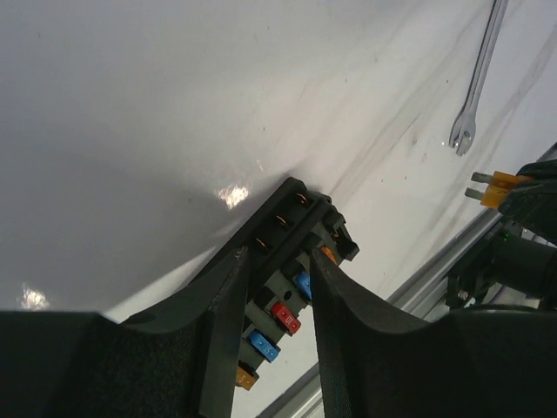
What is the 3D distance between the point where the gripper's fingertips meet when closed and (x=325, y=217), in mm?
35

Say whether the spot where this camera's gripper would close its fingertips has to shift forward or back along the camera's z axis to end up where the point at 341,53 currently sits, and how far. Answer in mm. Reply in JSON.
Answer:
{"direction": "forward", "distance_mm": 25}

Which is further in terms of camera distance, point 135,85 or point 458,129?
point 458,129

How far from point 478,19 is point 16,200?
0.307m

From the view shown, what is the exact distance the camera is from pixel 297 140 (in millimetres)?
173

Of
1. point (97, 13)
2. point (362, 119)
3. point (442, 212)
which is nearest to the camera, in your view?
point (97, 13)

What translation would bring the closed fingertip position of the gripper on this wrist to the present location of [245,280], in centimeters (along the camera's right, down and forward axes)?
(-0.7, 1.1, -0.9)

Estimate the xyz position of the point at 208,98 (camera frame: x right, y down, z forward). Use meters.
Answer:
(-0.028, -0.045, 0.136)

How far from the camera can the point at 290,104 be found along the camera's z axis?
0.163 metres

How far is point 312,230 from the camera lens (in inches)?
6.23

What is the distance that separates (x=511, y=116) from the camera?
0.354 metres

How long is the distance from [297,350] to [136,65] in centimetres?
19.3

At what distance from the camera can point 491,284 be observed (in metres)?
0.415

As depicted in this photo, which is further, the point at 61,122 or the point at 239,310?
the point at 239,310

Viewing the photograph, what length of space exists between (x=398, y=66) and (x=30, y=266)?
211mm

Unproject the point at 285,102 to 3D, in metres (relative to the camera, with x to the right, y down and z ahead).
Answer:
(0.003, -0.051, 0.161)

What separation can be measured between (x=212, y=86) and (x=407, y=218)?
196 mm

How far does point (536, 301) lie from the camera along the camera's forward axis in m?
0.417

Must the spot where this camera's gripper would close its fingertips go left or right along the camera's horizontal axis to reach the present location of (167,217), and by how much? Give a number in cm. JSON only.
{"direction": "left", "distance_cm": 3.9}

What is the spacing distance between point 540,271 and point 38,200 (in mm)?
459

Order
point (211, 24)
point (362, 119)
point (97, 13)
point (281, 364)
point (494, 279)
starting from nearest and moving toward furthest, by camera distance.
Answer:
1. point (97, 13)
2. point (211, 24)
3. point (362, 119)
4. point (281, 364)
5. point (494, 279)

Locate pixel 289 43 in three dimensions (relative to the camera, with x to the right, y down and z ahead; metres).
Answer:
(0.005, -0.075, 0.153)

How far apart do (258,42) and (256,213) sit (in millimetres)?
76

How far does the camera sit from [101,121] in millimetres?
114

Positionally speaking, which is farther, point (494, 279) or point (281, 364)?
point (494, 279)

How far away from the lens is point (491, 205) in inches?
5.08

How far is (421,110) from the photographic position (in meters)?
0.239
